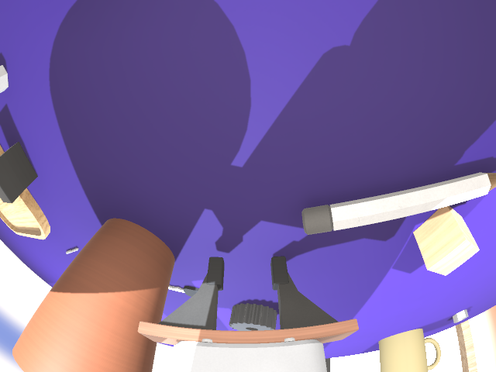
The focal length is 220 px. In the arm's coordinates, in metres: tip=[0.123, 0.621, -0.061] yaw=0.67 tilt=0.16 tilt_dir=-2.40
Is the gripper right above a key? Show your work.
Key: at (185, 289)
Going straight down, the gripper lands at: (248, 256)
Error right in the picture ≈ -0.054 m
Error up in the picture ≈ -0.065 m
Picture right, in the arm's axes = (cos(yaw), sin(yaw)) = (cos(0.67), sin(0.67)) = (0.784, 0.621)
Picture up, in the arm's axes = (-sin(yaw), cos(yaw)) = (-0.621, 0.784)
Move = error right × picture right + error up × picture up = -0.054 × (0.784, 0.621) + (-0.065) × (-0.621, 0.784) = (-0.002, -0.084) m
Goal = tip + move = (0.123, 0.621) + (-0.002, -0.084) = (0.121, 0.537) m
Distance to move = √((-0.002)² + (-0.084)²) = 0.084 m
Lined up (within 0.02 m)? 0.084 ≥ 0.02, so no
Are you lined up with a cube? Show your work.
Cube: at (15, 173)
Going straight down, the gripper lands at: (248, 256)
Error right in the picture ≈ -0.165 m
Error up in the picture ≈ 0.058 m
Picture right, in the arm's axes = (cos(yaw), sin(yaw)) = (cos(0.67), sin(0.67)) = (0.784, 0.621)
Picture up, in the arm's axes = (-sin(yaw), cos(yaw)) = (-0.621, 0.784)
Move = error right × picture right + error up × picture up = -0.165 × (0.784, 0.621) + 0.058 × (-0.621, 0.784) = (-0.165, -0.057) m
Goal = tip + move = (0.123, 0.621) + (-0.165, -0.057) = (-0.042, 0.564) m
Distance to move = √((-0.165)² + (-0.057)²) = 0.175 m
Lined up (within 0.02 m)? 0.175 ≥ 0.02, so no
